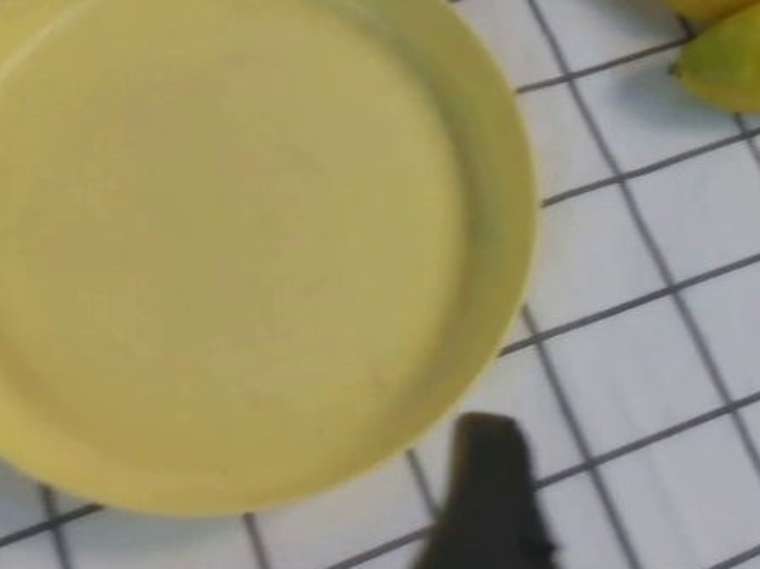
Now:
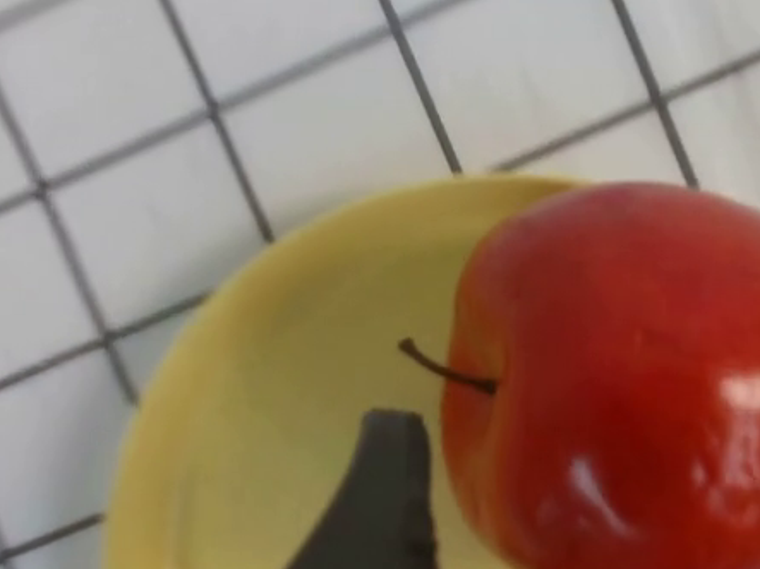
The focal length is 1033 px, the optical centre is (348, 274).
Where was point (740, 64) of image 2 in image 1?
out of view
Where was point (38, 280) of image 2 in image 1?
out of view
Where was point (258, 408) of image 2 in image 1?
[54, 94]
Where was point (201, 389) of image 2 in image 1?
[11, 65]
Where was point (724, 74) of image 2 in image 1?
out of view
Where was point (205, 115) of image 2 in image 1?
out of view
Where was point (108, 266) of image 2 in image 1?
out of view
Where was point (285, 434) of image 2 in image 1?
[74, 113]
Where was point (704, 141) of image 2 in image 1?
out of view
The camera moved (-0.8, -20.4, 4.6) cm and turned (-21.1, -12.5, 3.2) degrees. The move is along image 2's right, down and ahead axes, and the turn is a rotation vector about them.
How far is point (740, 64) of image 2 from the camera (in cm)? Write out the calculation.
Same point in image 1: out of view, so can't triangulate
Estimated depth: about 23.3 cm
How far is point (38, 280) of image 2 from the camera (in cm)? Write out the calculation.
Same point in image 1: out of view, so can't triangulate
Estimated depth: about 26.2 cm
